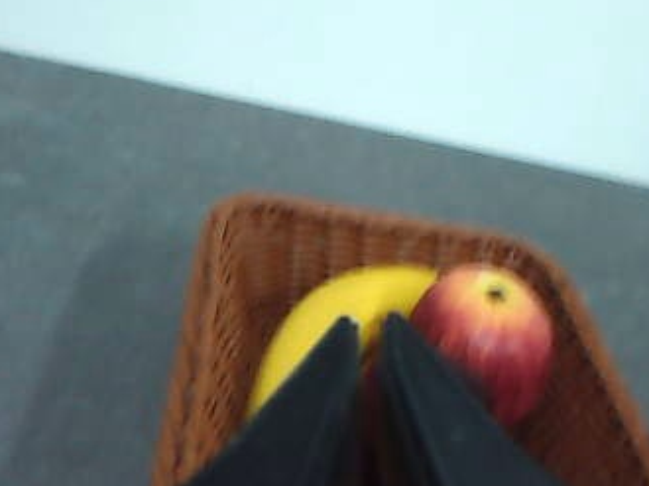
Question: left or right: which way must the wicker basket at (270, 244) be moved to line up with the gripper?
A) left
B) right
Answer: B

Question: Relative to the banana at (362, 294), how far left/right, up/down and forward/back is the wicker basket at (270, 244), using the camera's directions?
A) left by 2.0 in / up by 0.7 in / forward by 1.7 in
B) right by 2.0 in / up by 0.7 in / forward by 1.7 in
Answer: A

